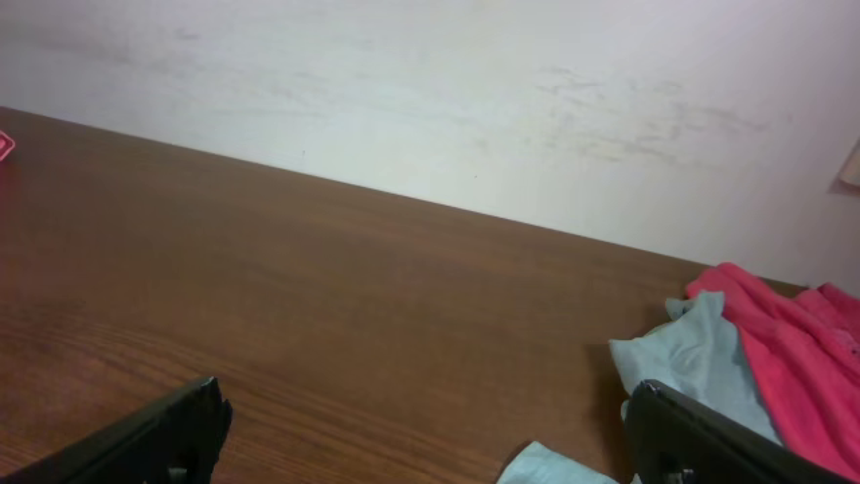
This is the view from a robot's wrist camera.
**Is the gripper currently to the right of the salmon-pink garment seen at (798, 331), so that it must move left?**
Nope.

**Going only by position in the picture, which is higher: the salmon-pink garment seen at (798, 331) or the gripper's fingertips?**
The salmon-pink garment seen at (798, 331).

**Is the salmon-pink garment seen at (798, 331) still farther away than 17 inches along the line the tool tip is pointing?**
Nope.

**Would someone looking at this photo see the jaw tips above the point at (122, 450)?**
Yep.

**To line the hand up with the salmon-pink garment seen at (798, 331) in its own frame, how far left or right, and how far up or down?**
12.8 inches to the right and 6.2 inches down.

